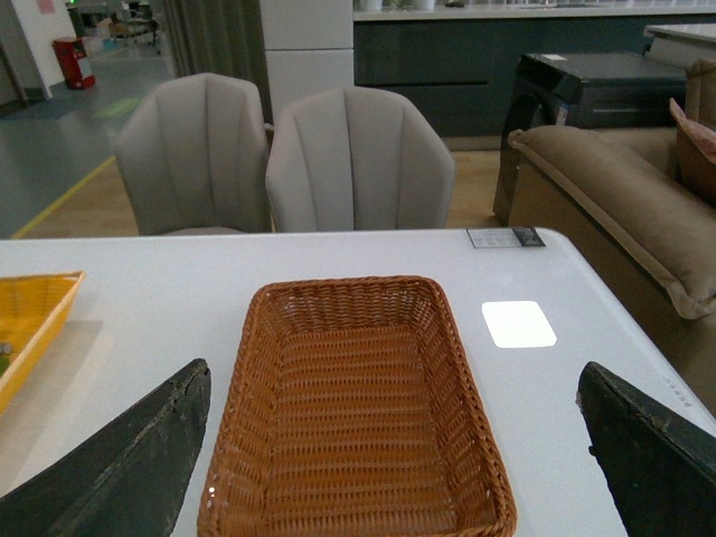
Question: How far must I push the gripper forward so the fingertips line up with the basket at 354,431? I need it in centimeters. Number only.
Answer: 24.5

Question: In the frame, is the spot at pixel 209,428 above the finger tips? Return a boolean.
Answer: False

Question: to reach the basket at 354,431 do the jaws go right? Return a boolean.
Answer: False

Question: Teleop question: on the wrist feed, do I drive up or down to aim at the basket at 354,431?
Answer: down

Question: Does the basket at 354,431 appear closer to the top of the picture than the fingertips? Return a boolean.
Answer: False

